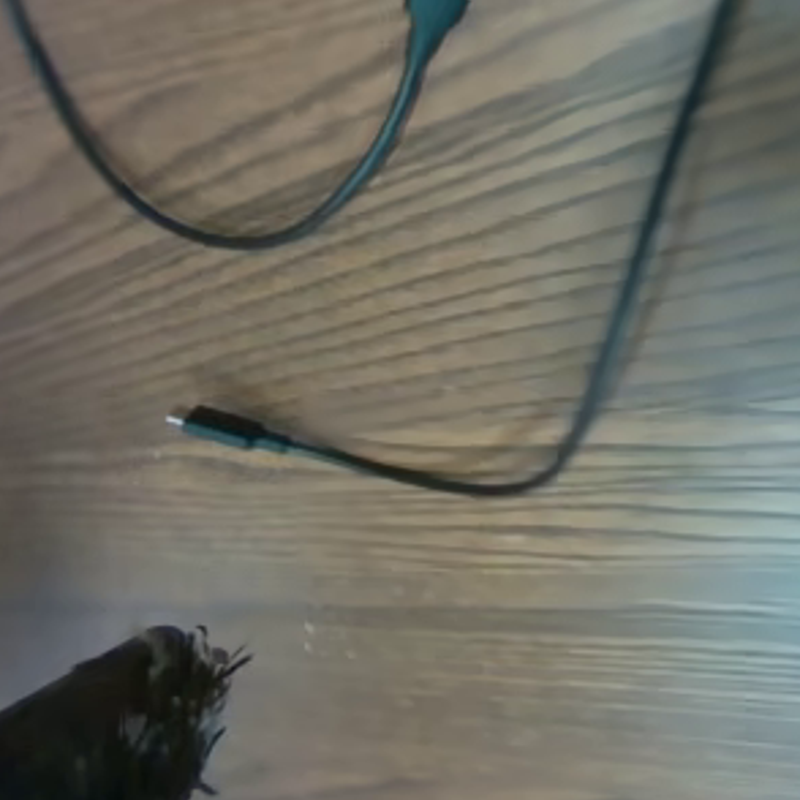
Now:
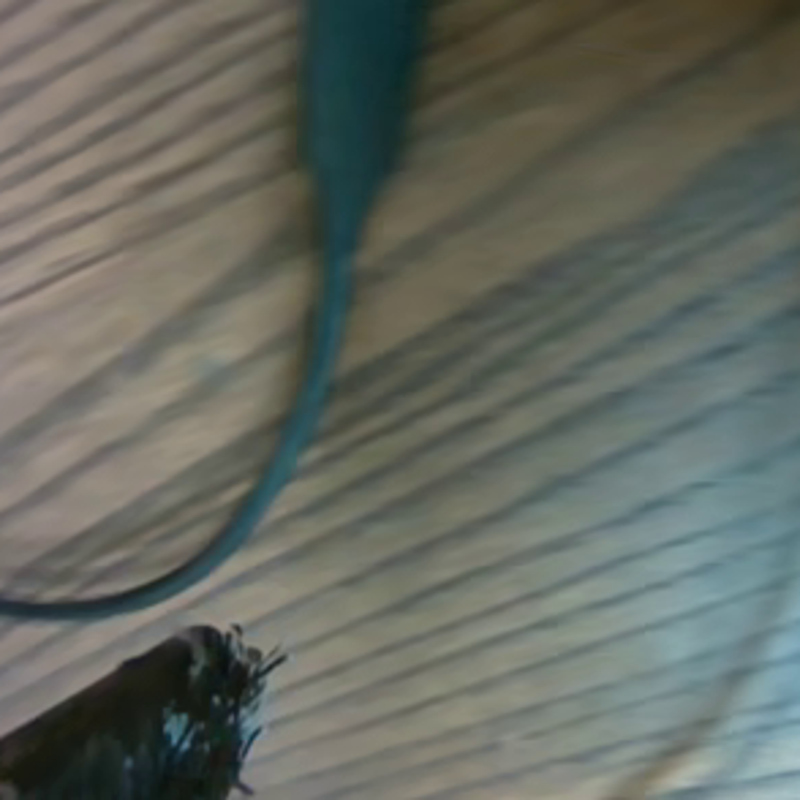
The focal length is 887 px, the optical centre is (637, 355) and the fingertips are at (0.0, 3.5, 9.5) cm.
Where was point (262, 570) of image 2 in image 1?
[332, 248]
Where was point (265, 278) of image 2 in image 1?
[374, 73]
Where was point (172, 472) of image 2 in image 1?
[298, 177]
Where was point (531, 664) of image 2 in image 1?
[469, 338]
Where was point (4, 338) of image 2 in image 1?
[230, 80]
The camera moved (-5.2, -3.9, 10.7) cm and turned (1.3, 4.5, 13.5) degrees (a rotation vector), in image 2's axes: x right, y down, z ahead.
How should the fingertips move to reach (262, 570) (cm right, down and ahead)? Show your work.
Same point in image 1: (332, 248)
Lens distortion: small
Corrected for the turn = (332, 248) rotated by (-1.3, -4.5, -13.5) degrees = (238, 350)
Parallax in y = 350 − 570 = -220 px
Pixels from centre = 350 − 355 = -5 px
Depth = (focal length × move down − pixels from centre × move ahead) / parallax = (887 × (-3.9) − (-5) × 10.7) / (-220) = (-3459.3 − (-53.5)) / (-220) = -3405.8 / (-220) = 15.5 cm
Right of the camera = (x − centre x) × depth / focal length = (262 − 637) × 15.5 / 887 = -6.6 cm
Down from the camera = (y − centre y) × depth / focal length = (570 − 355) × 15.5 / 887 = 3.8 cm
Offset = (right, down, depth) − fingertips = (-6.6, 3.8, 15.5) − (0.0, 3.5, 9.5) = (-6.6, 0.3, 6.0) cm
Would the fingertips close on that exact spot? no
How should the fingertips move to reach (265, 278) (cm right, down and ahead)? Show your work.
Same point in image 1: (374, 73)
Lens distortion: small
Corrected for the turn = (374, 73) rotated by (-1.3, -4.5, -13.5) degrees = (240, 166)
Parallax in y = 166 − 278 = -112 px
Pixels from centre = 166 − 355 = -189 px
Depth = (focal length × move down − pixels from centre × move ahead) / parallax = (887 × (-3.9) − (-189) × 10.7) / (-112) = (-3459.3 − (-2022.3)) / (-112) = -1437 / (-112) = 12.8 cm
Right of the camera = (x − centre x) × depth / focal length = (265 − 637) × 12.8 / 887 = -5.4 cm
Down from the camera = (y − centre y) × depth / focal length = (278 − 355) × 12.8 / 887 = -1.1 cm
Offset = (right, down, depth) − fingertips = (-5.4, -1.1, 12.8) − (0.0, 3.5, 9.5) = (-5.4, -4.6, 3.3) cm
Would the fingertips close on that exact spot? no
